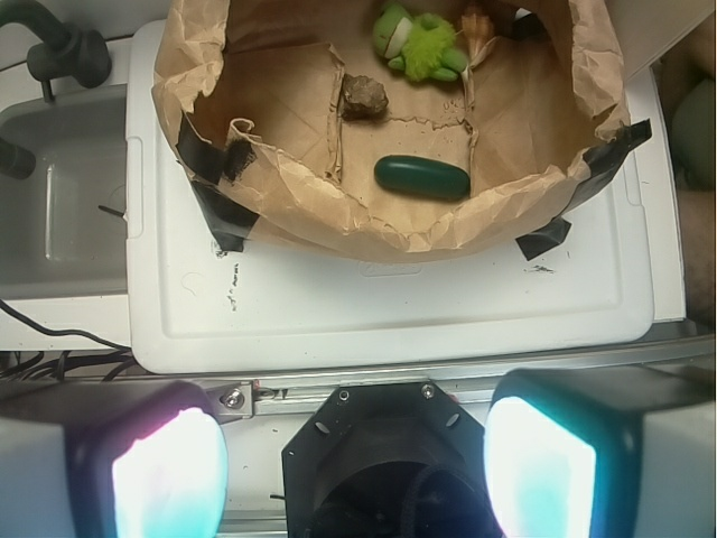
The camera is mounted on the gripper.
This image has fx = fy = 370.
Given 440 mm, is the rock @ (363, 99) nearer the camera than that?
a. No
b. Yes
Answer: b. Yes
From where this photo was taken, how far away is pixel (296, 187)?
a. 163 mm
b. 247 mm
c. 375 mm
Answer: a. 163 mm
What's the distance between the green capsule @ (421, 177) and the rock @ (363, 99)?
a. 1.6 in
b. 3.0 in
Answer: b. 3.0 in
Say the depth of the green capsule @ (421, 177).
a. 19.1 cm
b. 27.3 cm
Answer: b. 27.3 cm
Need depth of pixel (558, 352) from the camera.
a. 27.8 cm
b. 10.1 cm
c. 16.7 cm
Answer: a. 27.8 cm
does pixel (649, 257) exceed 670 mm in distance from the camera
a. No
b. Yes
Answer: a. No
